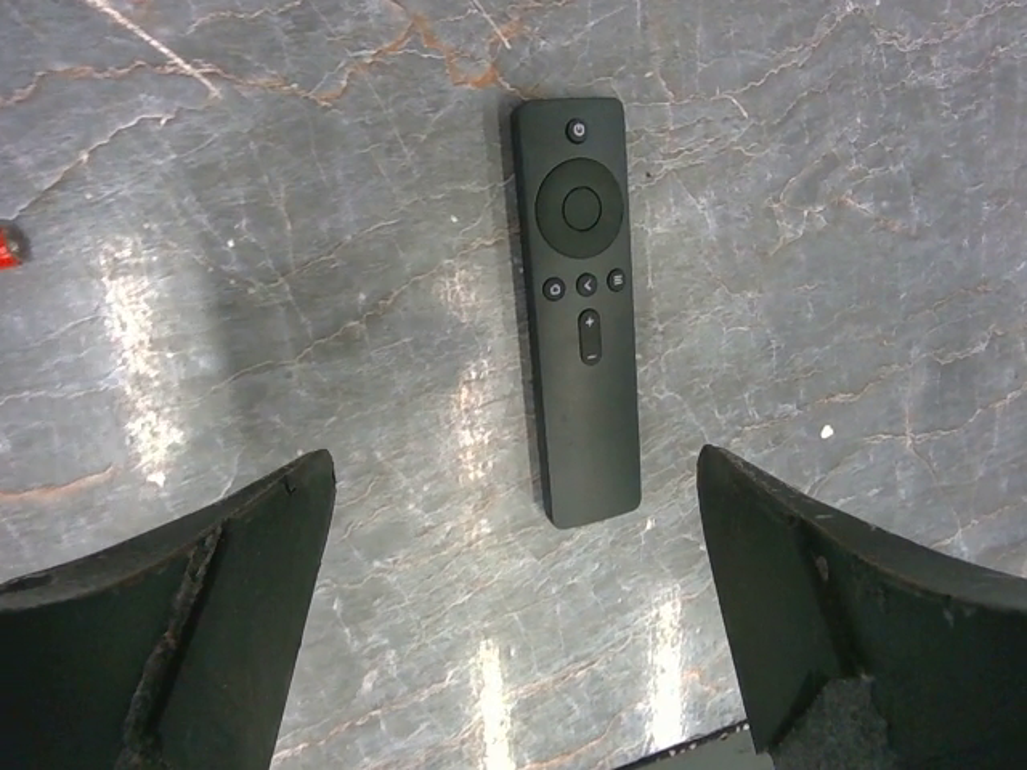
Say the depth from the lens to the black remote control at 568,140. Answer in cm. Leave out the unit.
20.1
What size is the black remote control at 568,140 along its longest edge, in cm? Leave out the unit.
14.8
